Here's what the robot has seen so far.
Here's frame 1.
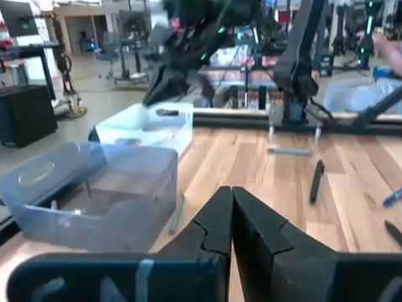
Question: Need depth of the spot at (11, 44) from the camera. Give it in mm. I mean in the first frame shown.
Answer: 3497 mm

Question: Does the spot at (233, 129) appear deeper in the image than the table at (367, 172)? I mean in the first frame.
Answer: yes

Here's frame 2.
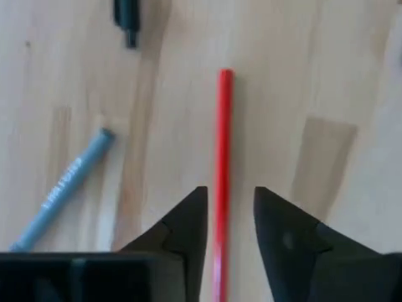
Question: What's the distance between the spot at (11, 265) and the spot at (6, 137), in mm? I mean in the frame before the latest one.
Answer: 3216 mm

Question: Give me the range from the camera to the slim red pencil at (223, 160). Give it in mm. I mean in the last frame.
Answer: 146 mm

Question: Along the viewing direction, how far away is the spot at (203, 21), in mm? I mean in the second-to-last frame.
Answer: 419 mm

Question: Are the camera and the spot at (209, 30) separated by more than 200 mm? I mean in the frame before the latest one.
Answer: yes

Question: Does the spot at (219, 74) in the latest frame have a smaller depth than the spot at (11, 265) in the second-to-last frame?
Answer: yes

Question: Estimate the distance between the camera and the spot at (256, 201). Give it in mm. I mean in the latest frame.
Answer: 100 mm

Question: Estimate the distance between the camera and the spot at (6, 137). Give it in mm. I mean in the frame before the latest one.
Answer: 2922 mm

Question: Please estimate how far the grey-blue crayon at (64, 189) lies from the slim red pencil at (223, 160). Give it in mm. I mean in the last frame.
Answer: 82 mm

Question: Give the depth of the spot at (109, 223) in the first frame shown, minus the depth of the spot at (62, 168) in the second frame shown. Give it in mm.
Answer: 139 mm

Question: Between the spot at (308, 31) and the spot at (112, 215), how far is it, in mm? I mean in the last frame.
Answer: 146 mm

